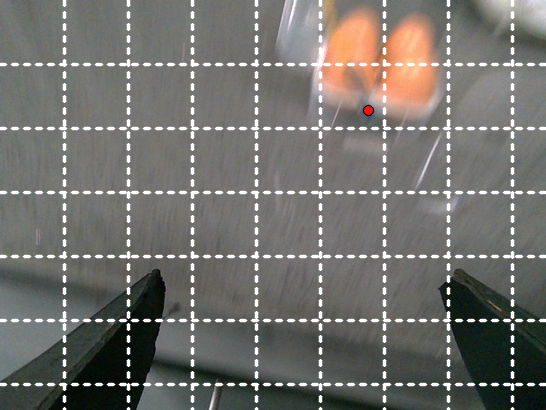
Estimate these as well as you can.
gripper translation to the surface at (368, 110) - Right 6.3 centimetres, up 0.7 centimetres, forward 17.9 centimetres
